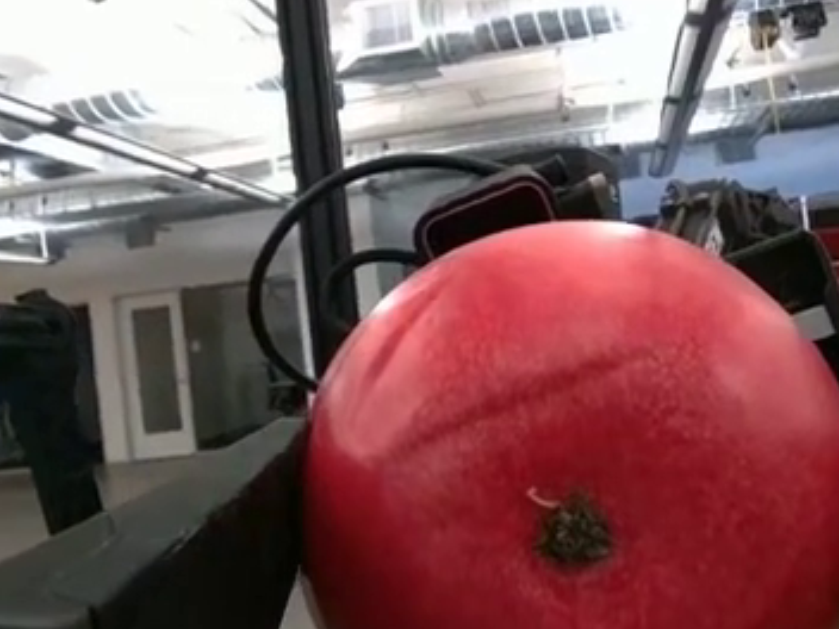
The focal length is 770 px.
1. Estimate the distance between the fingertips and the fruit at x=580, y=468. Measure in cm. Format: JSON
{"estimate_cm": 2.6}
